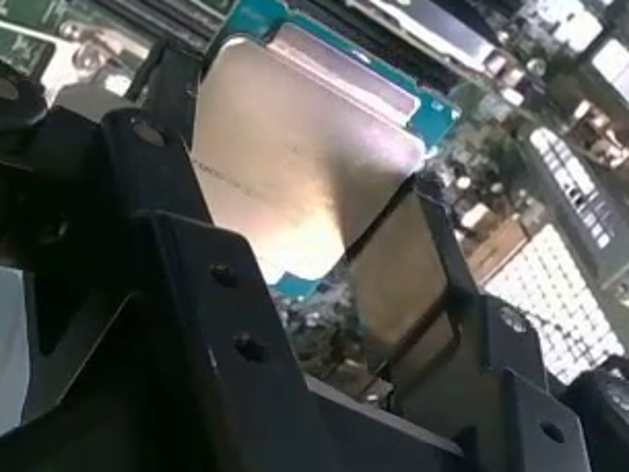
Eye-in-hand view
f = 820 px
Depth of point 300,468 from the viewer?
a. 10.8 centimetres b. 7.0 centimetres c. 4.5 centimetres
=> b. 7.0 centimetres
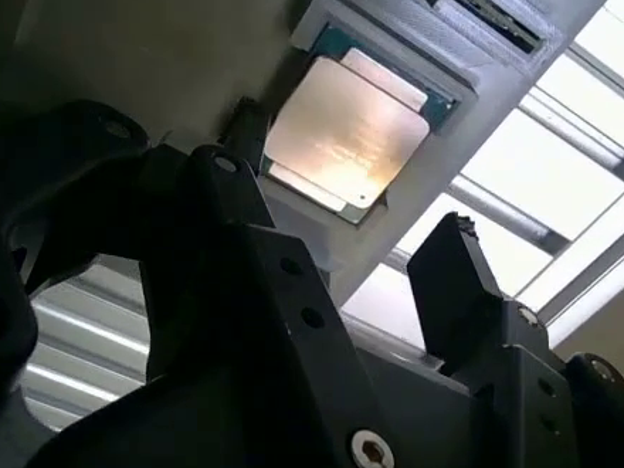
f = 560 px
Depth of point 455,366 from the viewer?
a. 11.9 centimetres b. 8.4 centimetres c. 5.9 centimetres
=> a. 11.9 centimetres
